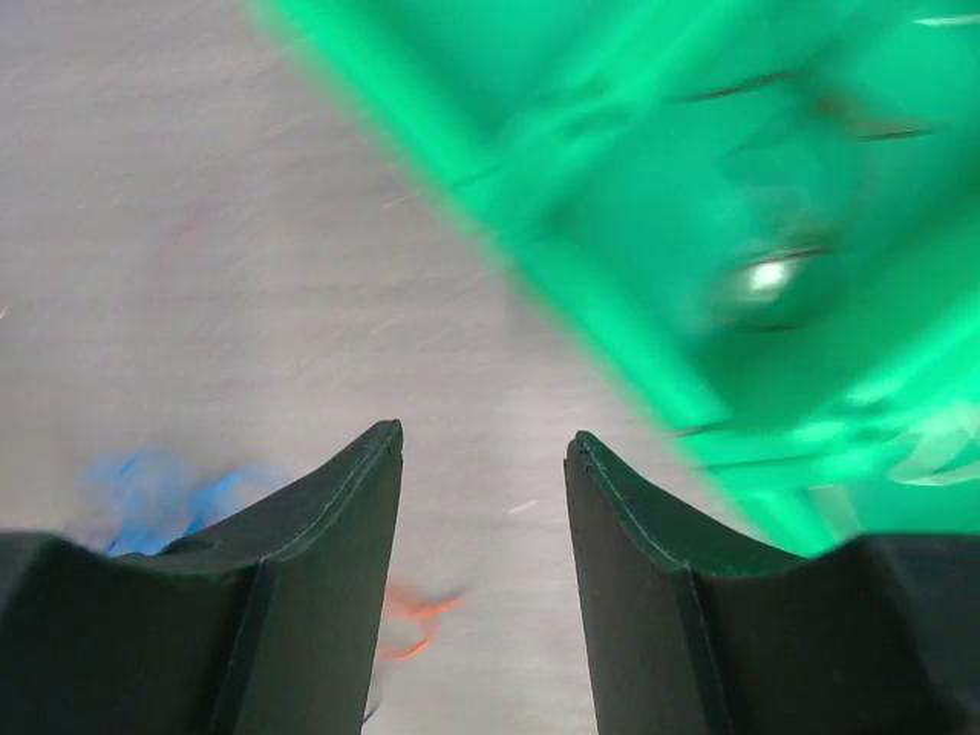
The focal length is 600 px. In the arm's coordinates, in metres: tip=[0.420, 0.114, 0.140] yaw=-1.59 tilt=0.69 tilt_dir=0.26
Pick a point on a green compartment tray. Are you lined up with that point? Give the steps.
Green compartment tray: pixel (732, 184)
Where the gripper would land, going straight down: (547, 350)
Offset right in the picture ≈ 0.071 m
Offset up in the picture ≈ 0.069 m
Picture right, in the arm's axes = (cos(yaw), sin(yaw)) = (cos(-1.59), sin(-1.59)) = (-0.019, -1.000)
Picture up, in the arm's axes = (-sin(yaw), cos(yaw)) = (1.000, -0.019)
Move = offset right * picture right + offset up * picture up = 0.071 * (-0.019, -1.000) + 0.069 * (1.000, -0.019) = (0.068, -0.072) m
Target = tip + move = (0.420, 0.114) + (0.068, -0.072) = (0.488, 0.042) m
Length of the move = sqrt(0.068^2 + (-0.072)^2) = 0.099 m
Lined up (within 0.02 m)? 0.099 >= 0.02, so no
